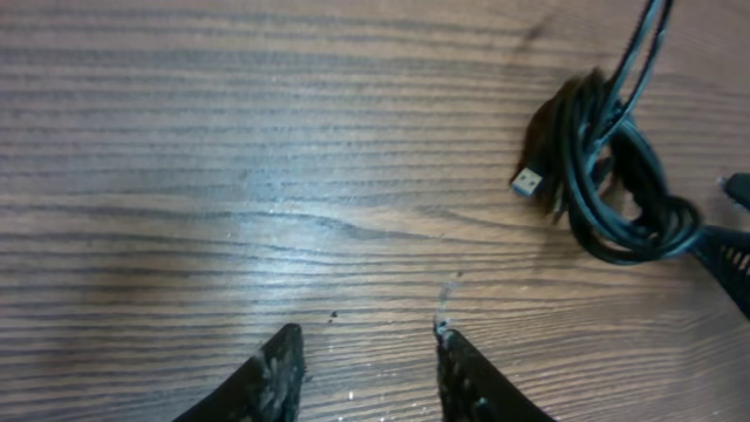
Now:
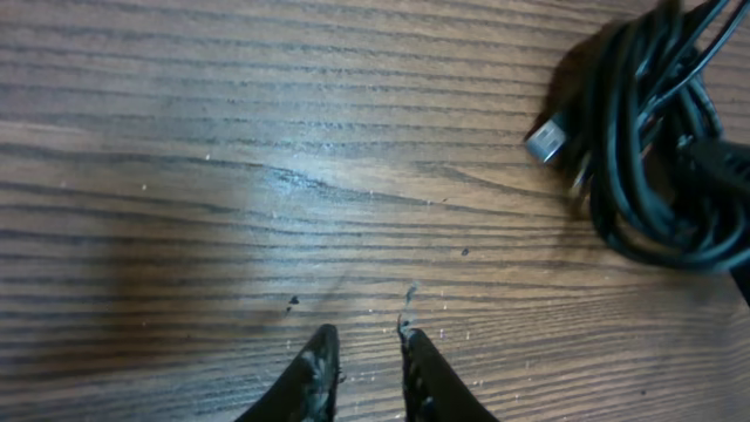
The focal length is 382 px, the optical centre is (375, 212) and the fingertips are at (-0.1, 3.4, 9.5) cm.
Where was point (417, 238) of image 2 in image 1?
[423, 265]
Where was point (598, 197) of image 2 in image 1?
[574, 216]
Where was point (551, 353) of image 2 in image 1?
[533, 354]
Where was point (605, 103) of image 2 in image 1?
[561, 147]
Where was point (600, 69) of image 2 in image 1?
[555, 124]
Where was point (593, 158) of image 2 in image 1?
[564, 188]
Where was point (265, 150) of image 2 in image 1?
[310, 204]
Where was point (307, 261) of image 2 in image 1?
[342, 285]
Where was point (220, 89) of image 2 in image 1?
[279, 162]
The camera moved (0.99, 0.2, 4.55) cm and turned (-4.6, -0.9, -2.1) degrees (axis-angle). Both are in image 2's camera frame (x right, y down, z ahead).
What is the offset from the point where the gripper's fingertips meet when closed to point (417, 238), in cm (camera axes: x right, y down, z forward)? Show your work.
Same point in image 1: (423, 265)
Lens distortion: small
With the camera's turn undone = (423, 265) rotated by (4.6, 0.9, 2.1) degrees = (427, 236)
Disparity in x = 427 − 417 = 10 px
Pixels from centre = 427 − 375 = 52 px
Depth = (focal length × move right − pixels from centre × move ahead) ÷ disparity = (382 × 0.99 − 52 × 4.55) ÷ 10 = (378.18 − 236.6) ÷ 10 = 141.58 ÷ 10 = 14.2 cm
Right of the camera = (x − centre x) × depth ÷ focal length = (417 − 375) × 14.2 ÷ 382 = 1.6 cm
Down from the camera = (y − centre y) × depth ÷ focal length = (238 − 212) × 14.2 ÷ 382 = 1.0 cm
Offset = (right, down, depth) − fingertips = (1.6, 1.0, 14.2) − (-0.1, 3.4, 9.5) = (1.7, -2.4, 4.7) cm
Between the fingers? no
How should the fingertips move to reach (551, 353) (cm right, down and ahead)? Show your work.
Same point in image 1: (533, 354)
Lens distortion: small
With the camera's turn undone = (533, 354) rotated by (4.6, 0.9, 2.1) degrees = (531, 326)
Disparity in y = 326 − 353 = -27 px
Pixels from centre = 326 − 212 = 114 px
Depth = (focal length × move down − pixels from centre × move ahead) ÷ disparity = (382 × 0.2 − 114 × 4.55) ÷ (-27) = (76.4 − 518.7) ÷ (-27) = -442.3 ÷ (-27) = 16.4 cm
Right of the camera = (x − centre x) × depth ÷ focal length = (551 − 375) × 16.4 ÷ 382 = 7.6 cm
Down from the camera = (y − centre y) × depth ÷ focal length = (353 − 212) × 16.4 ÷ 382 = 6.1 cm
Offset = (right, down, depth) − fingertips = (7.6, 6.1, 16.4) − (-0.1, 3.4, 9.5) = (7.7, 2.7, 6.9) cm
Between the fingers? no
